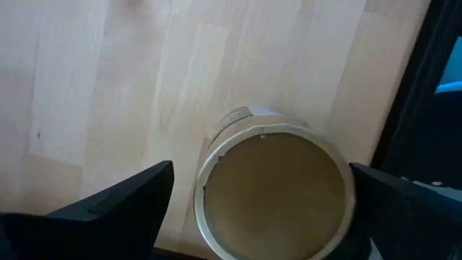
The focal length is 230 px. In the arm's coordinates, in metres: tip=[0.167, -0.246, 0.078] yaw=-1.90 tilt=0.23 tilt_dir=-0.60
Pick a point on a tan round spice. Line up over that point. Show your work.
Tan round spice: at (274, 188)
Going straight down, the gripper lands at: (254, 173)
Error right in the picture ~ 0.003 m
Error up in the picture ~ 0.002 m
Picture right, in the arm's axes = (cos(yaw), sin(yaw)) = (cos(-1.90), sin(-1.90)) = (-0.323, -0.946)
Picture up, in the arm's axes = (-sin(yaw), cos(yaw)) = (0.946, -0.323)
Move = error right * picture right + error up * picture up = 0.003 * (-0.323, -0.946) + 0.002 * (0.946, -0.323) = (0.001, -0.003) m
Target = tip + move = (0.167, -0.246) + (0.001, -0.003) = (0.168, -0.249) m
Length of the move = sqrt(0.001**2 + (-0.003)**2) = 0.003 m
Lined up before moving (within 0.02 m)? 0.003 < 0.02, so yes
